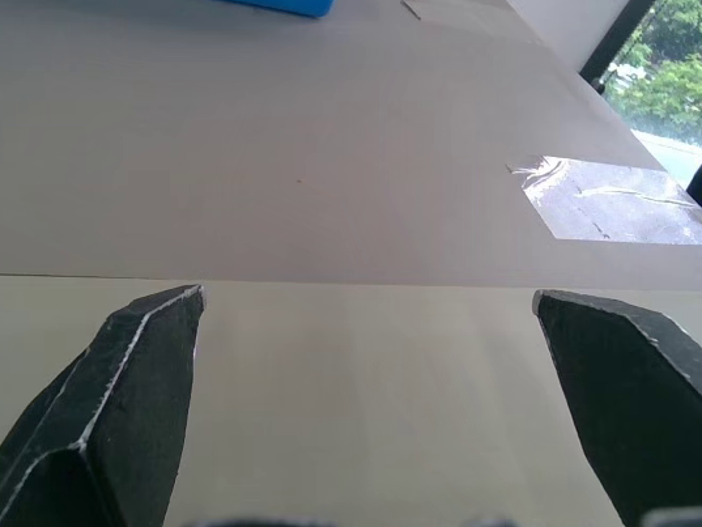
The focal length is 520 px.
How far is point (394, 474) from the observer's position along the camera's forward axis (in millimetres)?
117

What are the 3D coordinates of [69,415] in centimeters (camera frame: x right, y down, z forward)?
(-3.2, 1.8, 5.9)

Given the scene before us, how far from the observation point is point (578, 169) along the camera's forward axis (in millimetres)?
272

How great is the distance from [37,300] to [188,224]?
4.7 cm

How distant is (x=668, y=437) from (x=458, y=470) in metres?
0.061

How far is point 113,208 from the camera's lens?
0.146 m

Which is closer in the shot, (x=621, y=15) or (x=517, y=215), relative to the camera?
(x=517, y=215)

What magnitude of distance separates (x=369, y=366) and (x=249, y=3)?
221 mm

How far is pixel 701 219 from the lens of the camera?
0.277m

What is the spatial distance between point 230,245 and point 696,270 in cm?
21.1

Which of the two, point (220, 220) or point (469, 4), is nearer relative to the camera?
point (220, 220)

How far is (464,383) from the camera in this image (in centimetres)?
14.2

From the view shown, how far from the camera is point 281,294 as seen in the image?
0.144m

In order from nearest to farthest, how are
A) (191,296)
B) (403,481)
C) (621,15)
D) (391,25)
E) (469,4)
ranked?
1. (191,296)
2. (403,481)
3. (391,25)
4. (469,4)
5. (621,15)

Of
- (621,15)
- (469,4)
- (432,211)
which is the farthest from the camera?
(621,15)

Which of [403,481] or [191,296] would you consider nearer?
[191,296]

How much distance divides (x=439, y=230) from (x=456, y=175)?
0.044 meters

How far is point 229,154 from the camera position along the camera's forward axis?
0.181 metres

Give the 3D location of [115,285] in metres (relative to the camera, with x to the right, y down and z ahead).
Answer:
(-0.059, 0.006, 0.128)

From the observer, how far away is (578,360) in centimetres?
9.0

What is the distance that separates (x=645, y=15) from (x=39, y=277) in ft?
4.114

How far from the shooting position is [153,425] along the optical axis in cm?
7.3

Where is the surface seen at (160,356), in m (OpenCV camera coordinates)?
(-0.029, 0.014, 0.077)
